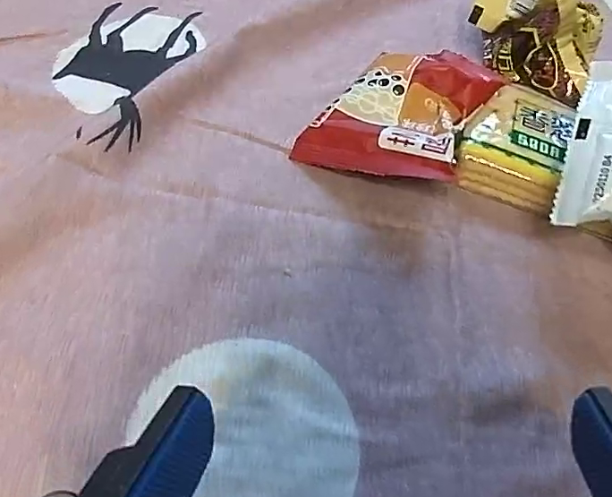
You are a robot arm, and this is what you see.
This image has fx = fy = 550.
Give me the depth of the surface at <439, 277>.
About 18.5 cm.
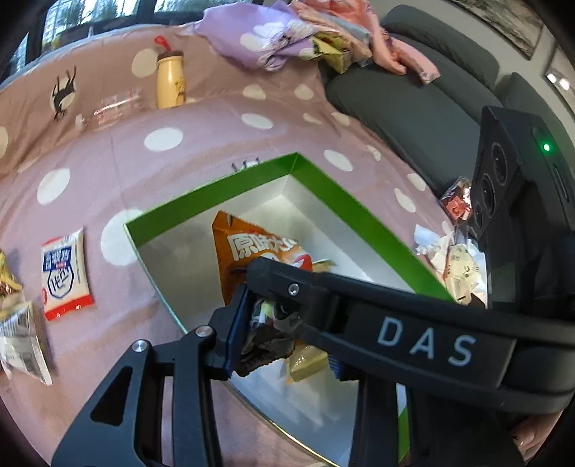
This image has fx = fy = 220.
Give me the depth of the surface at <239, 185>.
About 20.7 cm.
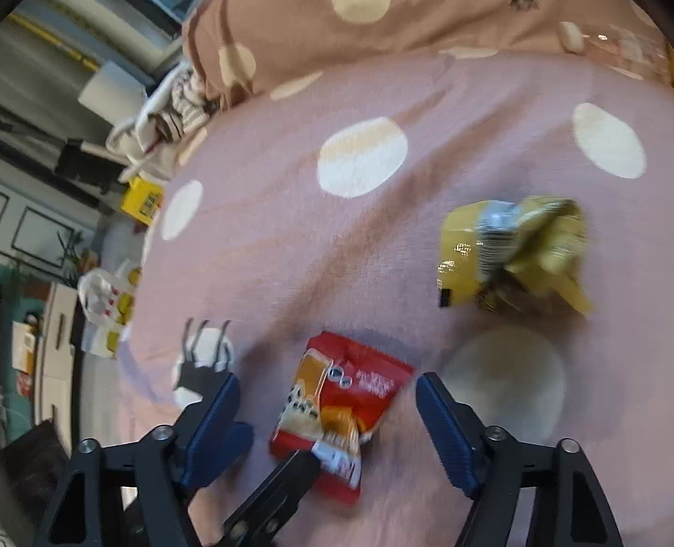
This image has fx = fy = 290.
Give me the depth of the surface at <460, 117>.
About 16.2 cm.
